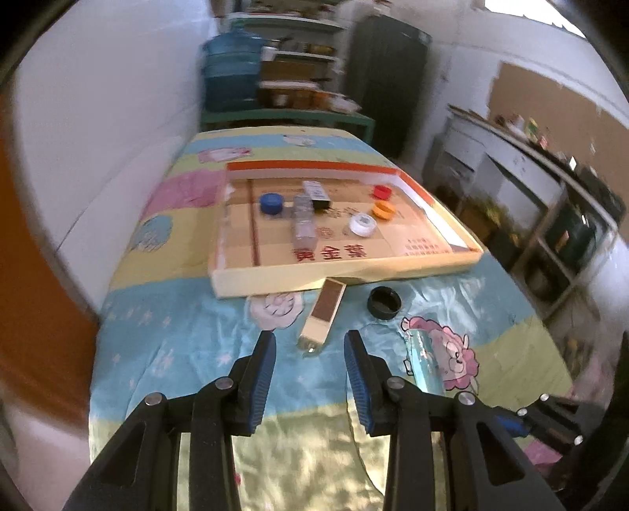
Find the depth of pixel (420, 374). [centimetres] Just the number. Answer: 15.6
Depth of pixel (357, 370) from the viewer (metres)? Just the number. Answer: 0.089
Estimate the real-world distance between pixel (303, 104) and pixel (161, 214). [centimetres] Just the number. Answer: 97.7
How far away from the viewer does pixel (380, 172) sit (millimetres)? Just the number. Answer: 381
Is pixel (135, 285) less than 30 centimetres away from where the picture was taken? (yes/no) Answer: Yes
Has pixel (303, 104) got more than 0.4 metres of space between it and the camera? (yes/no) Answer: Yes
